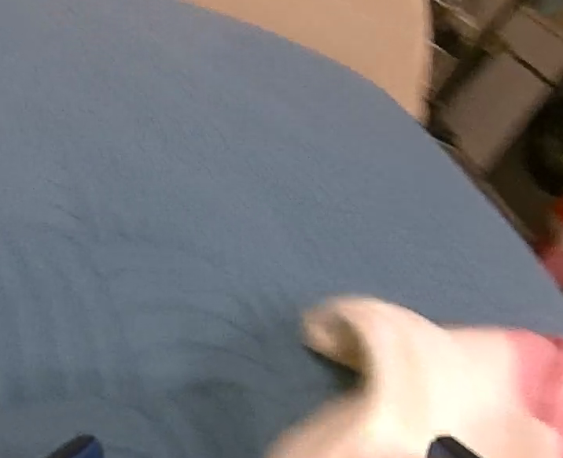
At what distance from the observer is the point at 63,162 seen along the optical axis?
1.041 ft

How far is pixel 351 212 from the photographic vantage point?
46.1 centimetres

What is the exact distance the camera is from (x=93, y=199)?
1.005 ft

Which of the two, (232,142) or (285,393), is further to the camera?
(232,142)

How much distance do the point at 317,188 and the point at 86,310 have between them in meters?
0.260

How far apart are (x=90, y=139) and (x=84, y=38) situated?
18.1 cm

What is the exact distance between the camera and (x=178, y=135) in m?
0.417

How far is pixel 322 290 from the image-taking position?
0.350 m

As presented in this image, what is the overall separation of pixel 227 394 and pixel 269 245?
129 millimetres

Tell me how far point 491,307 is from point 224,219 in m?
0.252

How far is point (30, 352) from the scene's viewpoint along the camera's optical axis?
0.678 ft

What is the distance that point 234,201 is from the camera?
1.244 ft

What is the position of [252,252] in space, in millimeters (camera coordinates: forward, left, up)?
(344, 17, -13)

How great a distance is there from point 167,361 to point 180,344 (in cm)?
1.4

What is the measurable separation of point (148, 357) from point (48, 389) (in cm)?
5.0

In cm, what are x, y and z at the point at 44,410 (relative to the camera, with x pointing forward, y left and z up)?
(19.0, 8.5, -6.3)

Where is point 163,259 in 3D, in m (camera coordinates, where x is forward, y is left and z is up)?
(0.296, 0.060, -0.015)

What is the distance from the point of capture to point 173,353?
0.248 m

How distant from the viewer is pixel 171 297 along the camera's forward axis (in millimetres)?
277
